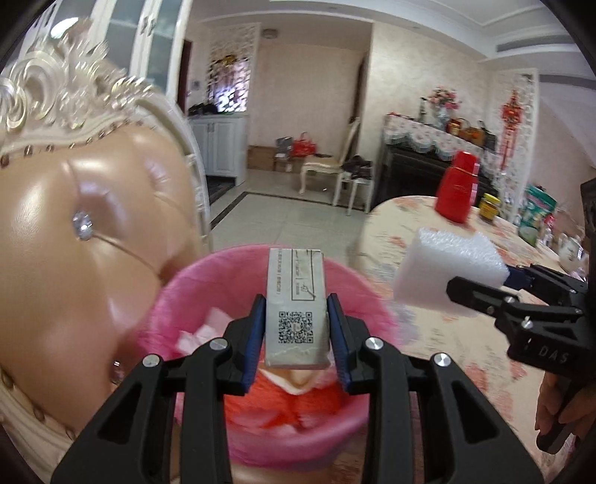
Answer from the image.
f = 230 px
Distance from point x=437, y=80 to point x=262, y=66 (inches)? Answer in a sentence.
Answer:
Point x=262, y=66 and point x=437, y=80 are 113.9in apart.
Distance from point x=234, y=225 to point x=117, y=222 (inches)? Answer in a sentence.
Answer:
Point x=117, y=222 and point x=234, y=225 are 77.0in apart.
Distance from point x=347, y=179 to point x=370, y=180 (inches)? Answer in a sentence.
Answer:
Point x=370, y=180 and point x=347, y=179 are 9.8in apart.
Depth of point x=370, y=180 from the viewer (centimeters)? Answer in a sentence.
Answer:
In this image, the depth of point x=370, y=180 is roughly 234.9cm.
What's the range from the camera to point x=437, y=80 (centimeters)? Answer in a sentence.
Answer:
From the viewpoint of this photo, point x=437, y=80 is 187.5cm away.
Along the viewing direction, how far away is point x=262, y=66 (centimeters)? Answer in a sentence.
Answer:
The camera sees point x=262, y=66 at a depth of 313.6cm.
